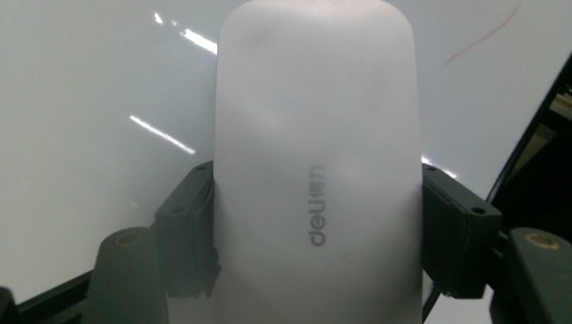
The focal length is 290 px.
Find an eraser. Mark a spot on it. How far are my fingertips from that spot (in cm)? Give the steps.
Where the fingertips would meet: pixel (308, 178), depth ~ 11.2 cm
Eraser: pixel (313, 168), depth ~ 8.2 cm
Forward = object depth - fingertip depth = 8.2 - 11.2 = -3.0 cm
Right of the fingertips ~ -0.1 cm
Down from the fingertips ~ -0.5 cm
Straight-line distance = sqrt(forward**2 + right**2 + down**2) = sqrt((-3.0)**2 + (-0.1)**2 + (-0.5)**2) = 3.0 cm
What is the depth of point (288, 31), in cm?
8.7
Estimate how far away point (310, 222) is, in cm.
8.1
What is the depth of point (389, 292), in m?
0.082
